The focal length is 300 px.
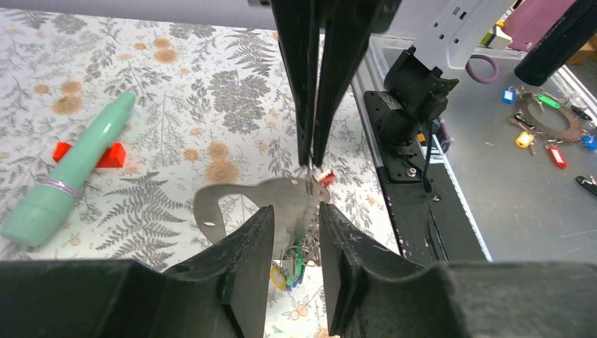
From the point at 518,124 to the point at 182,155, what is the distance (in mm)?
627

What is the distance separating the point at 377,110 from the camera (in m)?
0.543

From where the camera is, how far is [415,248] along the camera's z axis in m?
0.410

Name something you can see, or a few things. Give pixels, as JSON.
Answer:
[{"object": "keys", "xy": [290, 262]}, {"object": "keyring", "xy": [279, 196]}]

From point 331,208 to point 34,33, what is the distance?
681 mm

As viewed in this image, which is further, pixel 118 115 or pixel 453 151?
pixel 453 151

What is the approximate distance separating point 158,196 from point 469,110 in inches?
22.89

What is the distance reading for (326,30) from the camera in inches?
4.61

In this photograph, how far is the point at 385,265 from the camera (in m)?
0.074

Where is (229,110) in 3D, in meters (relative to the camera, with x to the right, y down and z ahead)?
(-0.117, -0.101, 0.500)

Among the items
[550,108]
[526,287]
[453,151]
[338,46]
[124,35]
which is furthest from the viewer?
[550,108]

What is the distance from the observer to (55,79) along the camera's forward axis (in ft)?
1.577

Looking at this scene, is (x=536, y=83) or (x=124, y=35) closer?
(x=124, y=35)

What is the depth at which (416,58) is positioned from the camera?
0.396 meters

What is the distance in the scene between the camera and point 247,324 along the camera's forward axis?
7.7cm

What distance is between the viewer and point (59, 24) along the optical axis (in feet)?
1.826

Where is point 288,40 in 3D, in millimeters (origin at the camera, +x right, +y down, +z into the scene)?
(-4, -52, 118)

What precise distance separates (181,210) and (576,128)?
761 millimetres
